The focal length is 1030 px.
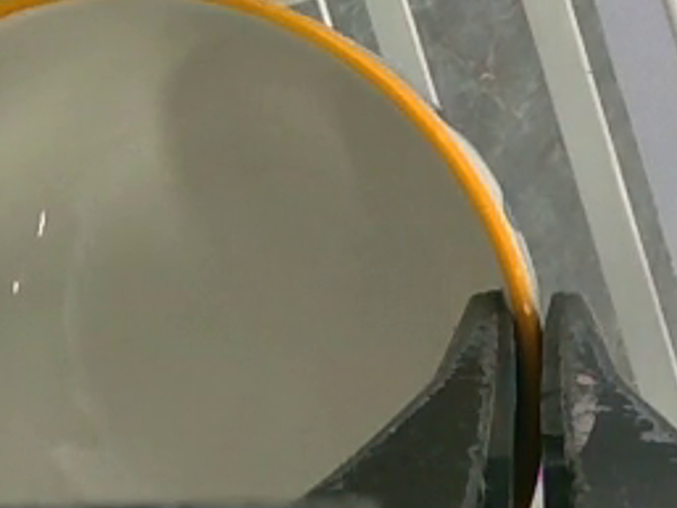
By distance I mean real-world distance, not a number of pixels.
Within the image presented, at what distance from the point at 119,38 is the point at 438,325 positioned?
0.067 m

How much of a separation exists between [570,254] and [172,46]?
375 millimetres

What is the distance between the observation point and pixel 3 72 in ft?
0.553

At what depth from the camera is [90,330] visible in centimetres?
19.1

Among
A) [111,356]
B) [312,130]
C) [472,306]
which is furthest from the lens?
[111,356]

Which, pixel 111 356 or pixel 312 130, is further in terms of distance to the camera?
pixel 111 356

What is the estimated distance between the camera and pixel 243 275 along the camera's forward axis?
185 mm

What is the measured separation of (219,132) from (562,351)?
0.082 m

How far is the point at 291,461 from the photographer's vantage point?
18.4 cm

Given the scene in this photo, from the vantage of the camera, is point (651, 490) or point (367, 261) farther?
point (367, 261)

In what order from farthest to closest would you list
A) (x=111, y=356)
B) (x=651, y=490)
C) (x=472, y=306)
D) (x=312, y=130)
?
(x=111, y=356) → (x=312, y=130) → (x=472, y=306) → (x=651, y=490)

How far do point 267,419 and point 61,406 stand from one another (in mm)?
35

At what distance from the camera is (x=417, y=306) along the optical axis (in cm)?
17.0

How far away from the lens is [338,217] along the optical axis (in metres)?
0.173

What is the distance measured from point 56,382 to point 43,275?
0.062ft

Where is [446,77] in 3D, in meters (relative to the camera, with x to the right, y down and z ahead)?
(0.047, -0.077, 0.446)

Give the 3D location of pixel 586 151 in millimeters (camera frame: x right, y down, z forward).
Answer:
(75, -31, 304)

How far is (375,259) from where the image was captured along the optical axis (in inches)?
6.78

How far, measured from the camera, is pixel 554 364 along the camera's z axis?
0.112 metres

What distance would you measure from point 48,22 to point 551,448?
0.351 ft

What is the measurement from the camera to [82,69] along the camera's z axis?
0.171 m

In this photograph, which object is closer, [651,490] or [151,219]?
[651,490]

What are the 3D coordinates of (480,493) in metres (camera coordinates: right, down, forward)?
(0.011, 0.019, 0.081)
